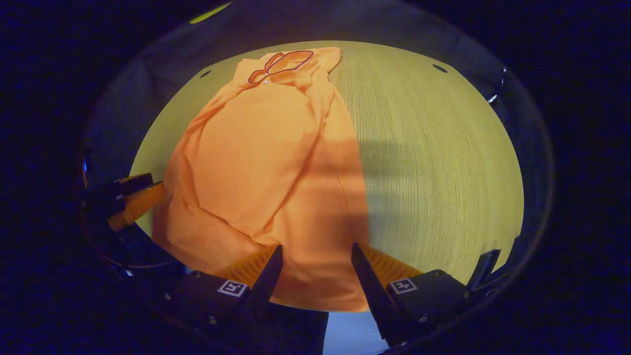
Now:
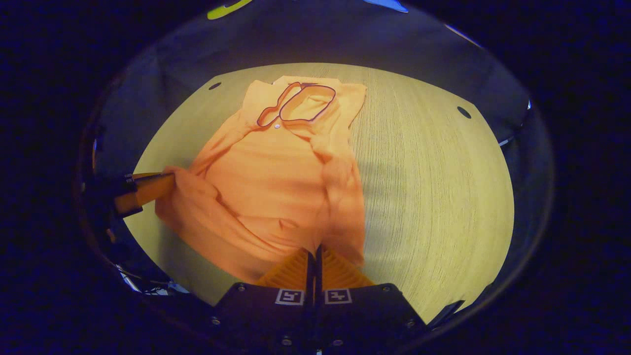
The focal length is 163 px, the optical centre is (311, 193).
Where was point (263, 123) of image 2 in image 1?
[254, 81]
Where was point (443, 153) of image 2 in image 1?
[419, 89]
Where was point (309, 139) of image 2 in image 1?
[294, 82]
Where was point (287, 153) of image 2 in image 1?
[276, 95]
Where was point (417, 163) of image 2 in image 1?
[394, 93]
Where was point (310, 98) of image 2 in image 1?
[292, 62]
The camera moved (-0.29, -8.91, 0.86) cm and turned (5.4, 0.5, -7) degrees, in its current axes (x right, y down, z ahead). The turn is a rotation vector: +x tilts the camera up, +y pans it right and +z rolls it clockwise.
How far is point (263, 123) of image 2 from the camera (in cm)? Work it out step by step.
In image 1: (254, 81)
Lens distortion: too large to triangulate
Depth ≈ 21.8 cm
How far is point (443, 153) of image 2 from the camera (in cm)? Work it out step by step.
In image 1: (419, 89)
Lens distortion: too large to triangulate
Depth ≈ 18.5 cm
